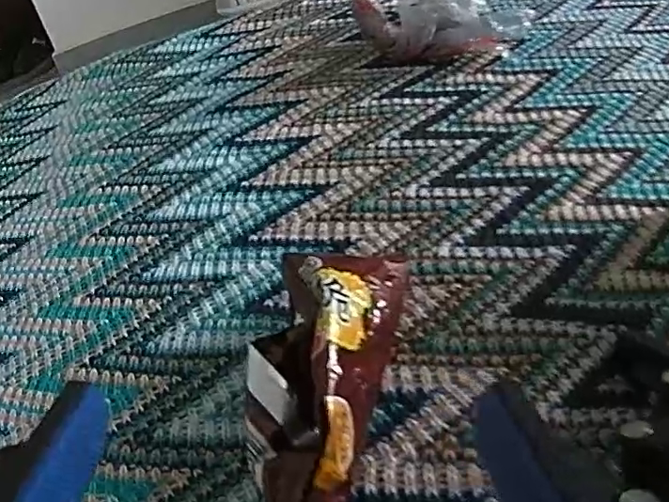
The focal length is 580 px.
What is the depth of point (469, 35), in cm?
31.5
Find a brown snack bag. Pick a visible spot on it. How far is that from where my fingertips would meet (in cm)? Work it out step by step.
Where the fingertips would meet: at (292, 381), depth ≈ 13.1 cm
Brown snack bag: at (287, 393), depth ≈ 17.1 cm
Forward = object depth - fingertip depth = 17.1 - 13.1 = 4.0 cm
Right of the fingertips ≈ -0.1 cm
Down from the fingertips ≈ 1.5 cm
Total distance = √(forward² + right² + down²) = √(4.0² + (-0.1)² + 1.5²) = 4.3 cm
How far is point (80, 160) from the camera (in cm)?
35.3
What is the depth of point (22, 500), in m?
0.073
